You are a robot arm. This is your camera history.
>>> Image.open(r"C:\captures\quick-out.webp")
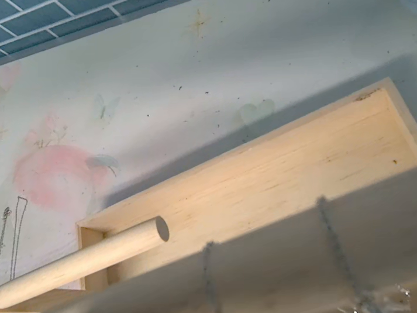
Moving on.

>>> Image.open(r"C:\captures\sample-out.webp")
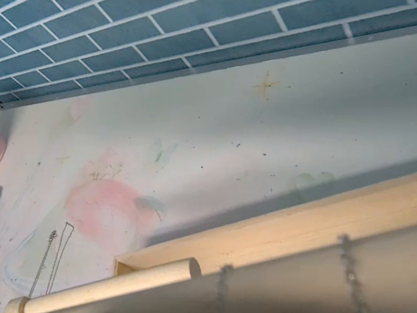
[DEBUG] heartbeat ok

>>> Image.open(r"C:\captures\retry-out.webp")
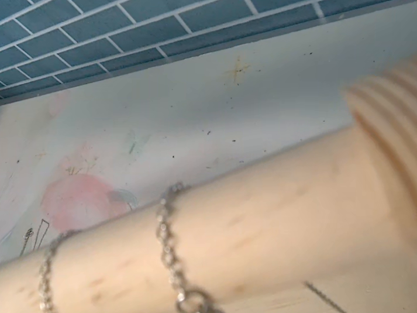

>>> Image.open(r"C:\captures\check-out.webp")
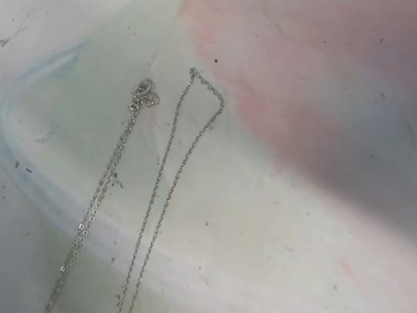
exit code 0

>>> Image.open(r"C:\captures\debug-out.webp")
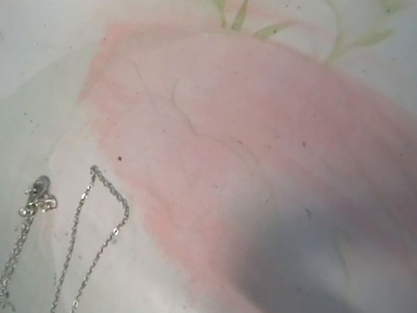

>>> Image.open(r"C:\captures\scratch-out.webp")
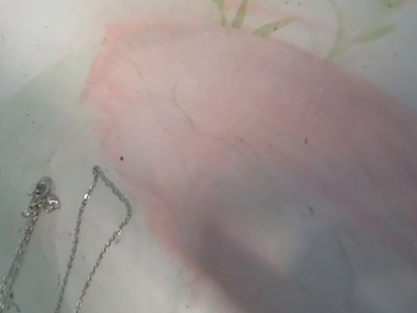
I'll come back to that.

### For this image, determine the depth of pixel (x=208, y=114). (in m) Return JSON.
{"value_m": 0.129}

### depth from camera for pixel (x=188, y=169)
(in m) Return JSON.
{"value_m": 0.129}

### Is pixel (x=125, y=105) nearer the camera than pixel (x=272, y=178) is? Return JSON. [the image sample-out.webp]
{"value": false}

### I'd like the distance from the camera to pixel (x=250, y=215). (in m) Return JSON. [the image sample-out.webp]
{"value_m": 0.394}

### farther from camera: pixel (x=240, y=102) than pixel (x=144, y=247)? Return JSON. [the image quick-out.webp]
{"value": true}

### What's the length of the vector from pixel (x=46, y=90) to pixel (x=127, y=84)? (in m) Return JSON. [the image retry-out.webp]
{"value_m": 0.241}

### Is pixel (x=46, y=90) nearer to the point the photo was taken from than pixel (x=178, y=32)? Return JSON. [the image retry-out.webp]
{"value": false}

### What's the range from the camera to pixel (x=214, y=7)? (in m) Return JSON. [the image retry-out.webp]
{"value_m": 0.455}

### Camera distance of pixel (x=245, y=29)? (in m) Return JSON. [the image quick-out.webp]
{"value_m": 0.415}

